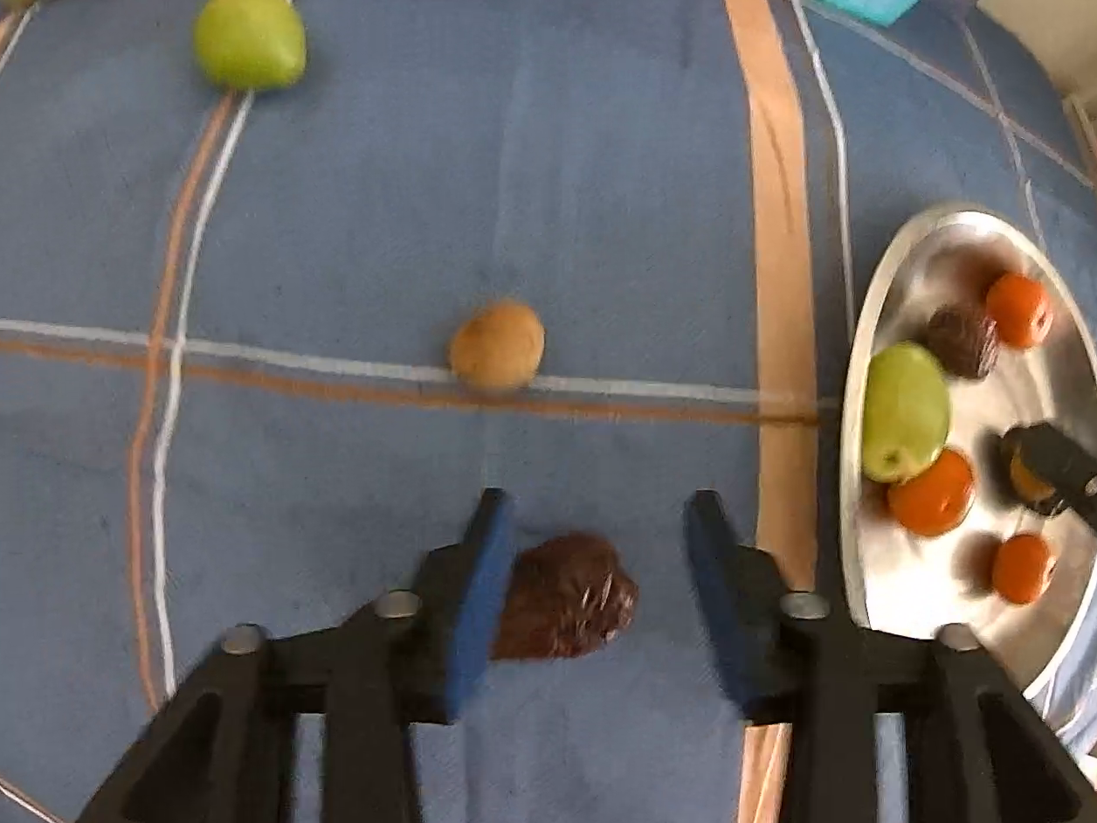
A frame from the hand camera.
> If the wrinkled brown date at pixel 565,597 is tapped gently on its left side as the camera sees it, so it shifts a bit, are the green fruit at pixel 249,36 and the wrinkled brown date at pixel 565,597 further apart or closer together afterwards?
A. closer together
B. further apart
B
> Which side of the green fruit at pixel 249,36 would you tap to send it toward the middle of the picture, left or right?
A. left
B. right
A
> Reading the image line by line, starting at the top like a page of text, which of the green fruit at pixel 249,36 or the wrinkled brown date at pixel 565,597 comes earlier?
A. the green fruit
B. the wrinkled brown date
A
